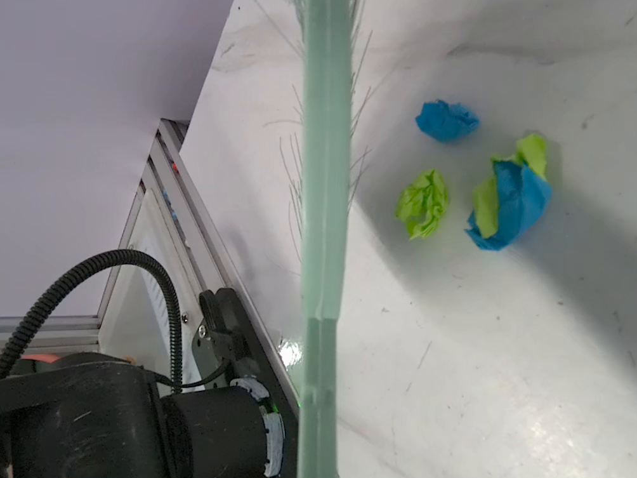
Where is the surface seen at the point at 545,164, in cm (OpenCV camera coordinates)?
(8.4, -2.5, 16.3)

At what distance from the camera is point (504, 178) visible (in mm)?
163

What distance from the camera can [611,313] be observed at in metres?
0.14

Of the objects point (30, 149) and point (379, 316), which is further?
point (30, 149)

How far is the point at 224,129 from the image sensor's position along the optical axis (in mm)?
354

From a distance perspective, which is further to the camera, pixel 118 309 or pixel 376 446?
pixel 118 309

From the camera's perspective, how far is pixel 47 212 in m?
0.47

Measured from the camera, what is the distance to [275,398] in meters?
0.26

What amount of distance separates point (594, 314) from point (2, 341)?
2.020ft

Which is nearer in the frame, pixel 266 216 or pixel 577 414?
pixel 577 414

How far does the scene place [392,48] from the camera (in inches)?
8.99

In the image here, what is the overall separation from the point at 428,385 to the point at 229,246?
19.3 cm

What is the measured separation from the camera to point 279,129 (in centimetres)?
29.7

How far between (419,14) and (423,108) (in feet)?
0.16

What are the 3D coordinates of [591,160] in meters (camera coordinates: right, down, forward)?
(0.096, -0.025, 0.155)

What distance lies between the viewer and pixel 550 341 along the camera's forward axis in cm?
15.7

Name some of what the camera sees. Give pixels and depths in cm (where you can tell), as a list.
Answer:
- white veined worktop (634, 435): 13.5 cm
- mint hand brush (323, 172)
- paper scraps (509, 199): 16.1 cm

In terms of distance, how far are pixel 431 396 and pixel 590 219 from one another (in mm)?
93
